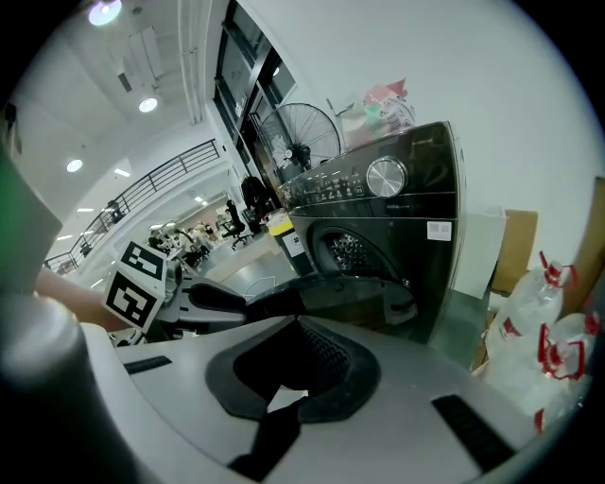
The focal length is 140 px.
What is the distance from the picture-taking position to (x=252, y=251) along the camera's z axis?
2662 millimetres

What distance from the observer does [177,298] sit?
0.152m

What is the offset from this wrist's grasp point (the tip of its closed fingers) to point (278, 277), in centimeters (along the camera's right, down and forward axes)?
(-21.9, 30.8, 145.2)

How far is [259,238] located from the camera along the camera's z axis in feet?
10.992

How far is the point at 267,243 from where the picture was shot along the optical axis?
273.8 cm

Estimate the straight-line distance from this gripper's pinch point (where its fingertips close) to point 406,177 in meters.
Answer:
0.237

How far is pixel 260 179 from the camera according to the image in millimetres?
3279

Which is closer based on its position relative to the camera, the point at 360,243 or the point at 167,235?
the point at 360,243

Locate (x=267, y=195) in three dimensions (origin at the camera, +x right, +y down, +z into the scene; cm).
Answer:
(-75.8, -120.5, 326.7)

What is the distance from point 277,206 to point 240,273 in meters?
1.947

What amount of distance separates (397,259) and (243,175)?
4.322 m

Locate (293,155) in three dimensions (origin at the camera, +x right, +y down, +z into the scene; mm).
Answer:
(-41, -724, 1032)

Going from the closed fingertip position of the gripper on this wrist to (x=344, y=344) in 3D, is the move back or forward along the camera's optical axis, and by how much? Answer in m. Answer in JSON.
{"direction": "back", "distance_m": 0.041}

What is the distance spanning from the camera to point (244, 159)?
11.775ft

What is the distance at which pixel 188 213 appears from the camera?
4.301 meters

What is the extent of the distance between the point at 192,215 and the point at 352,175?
5758mm

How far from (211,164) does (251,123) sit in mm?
2400

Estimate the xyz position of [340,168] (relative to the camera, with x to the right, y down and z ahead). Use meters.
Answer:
(0.087, -0.158, 0.266)

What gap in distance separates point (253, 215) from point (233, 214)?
516mm

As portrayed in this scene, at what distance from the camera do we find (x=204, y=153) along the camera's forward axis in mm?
3724

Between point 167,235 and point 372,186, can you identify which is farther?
point 167,235

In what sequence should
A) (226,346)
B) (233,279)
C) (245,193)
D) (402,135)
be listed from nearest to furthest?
(226,346) < (402,135) < (233,279) < (245,193)

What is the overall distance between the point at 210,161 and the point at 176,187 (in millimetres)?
1407

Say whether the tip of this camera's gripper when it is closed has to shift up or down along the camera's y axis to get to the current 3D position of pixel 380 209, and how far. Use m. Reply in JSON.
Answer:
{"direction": "up", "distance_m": 0.121}

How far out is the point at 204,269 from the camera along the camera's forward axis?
2.981m

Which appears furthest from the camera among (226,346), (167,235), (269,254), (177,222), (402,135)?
(177,222)

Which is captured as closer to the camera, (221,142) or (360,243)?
(360,243)
